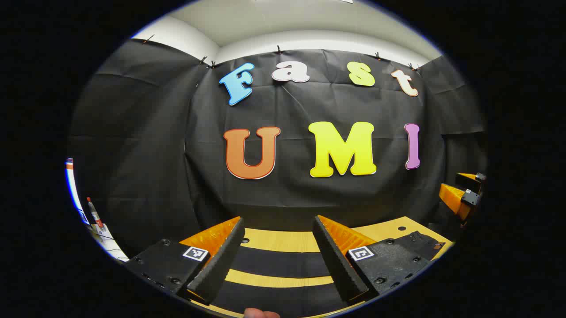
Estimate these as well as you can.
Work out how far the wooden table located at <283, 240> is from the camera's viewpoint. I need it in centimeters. 61.8 centimeters
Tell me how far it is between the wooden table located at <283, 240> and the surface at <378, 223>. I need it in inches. 23.4 inches
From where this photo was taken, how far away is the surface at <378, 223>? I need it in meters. 0.656 meters
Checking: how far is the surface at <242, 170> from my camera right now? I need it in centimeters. 75.9 centimeters
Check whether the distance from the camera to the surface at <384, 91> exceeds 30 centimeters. yes
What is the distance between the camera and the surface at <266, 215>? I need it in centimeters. 74.5 centimeters
